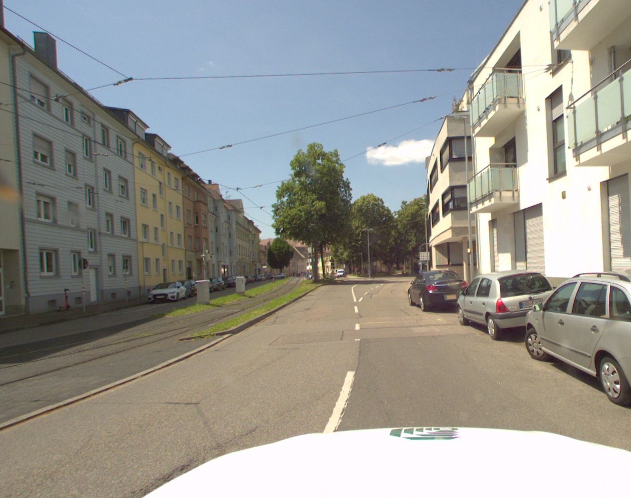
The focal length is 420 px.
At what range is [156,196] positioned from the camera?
4565 centimetres

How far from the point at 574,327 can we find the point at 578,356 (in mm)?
390

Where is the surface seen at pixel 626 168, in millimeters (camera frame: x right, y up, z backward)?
(6863, 1816, -8070)

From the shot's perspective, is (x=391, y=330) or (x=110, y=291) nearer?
(x=391, y=330)

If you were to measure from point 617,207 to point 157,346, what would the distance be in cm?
1160

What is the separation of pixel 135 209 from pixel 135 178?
9.04 feet

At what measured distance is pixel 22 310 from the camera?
81.5 feet

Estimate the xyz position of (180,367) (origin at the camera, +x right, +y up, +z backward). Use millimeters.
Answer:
(-2290, -2137, -8357)

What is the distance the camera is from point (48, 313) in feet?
85.7

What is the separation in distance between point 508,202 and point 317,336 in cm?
852

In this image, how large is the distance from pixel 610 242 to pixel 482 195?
6.59 meters

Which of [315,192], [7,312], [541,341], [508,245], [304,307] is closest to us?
[541,341]

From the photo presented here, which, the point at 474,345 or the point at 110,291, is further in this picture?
the point at 110,291

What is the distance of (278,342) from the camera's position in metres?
10.4

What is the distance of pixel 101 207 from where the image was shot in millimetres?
34128

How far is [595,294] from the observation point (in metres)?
4.85

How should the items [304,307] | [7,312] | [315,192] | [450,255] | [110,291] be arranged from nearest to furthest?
[304,307] < [7,312] < [450,255] < [110,291] < [315,192]

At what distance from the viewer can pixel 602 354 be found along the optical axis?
432 centimetres

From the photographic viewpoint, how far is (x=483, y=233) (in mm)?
18187

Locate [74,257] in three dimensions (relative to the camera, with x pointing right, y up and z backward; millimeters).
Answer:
(-14124, -625, -30444)

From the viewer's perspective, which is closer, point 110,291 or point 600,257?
point 600,257

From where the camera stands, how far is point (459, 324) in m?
11.1

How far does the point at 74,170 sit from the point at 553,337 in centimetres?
3143
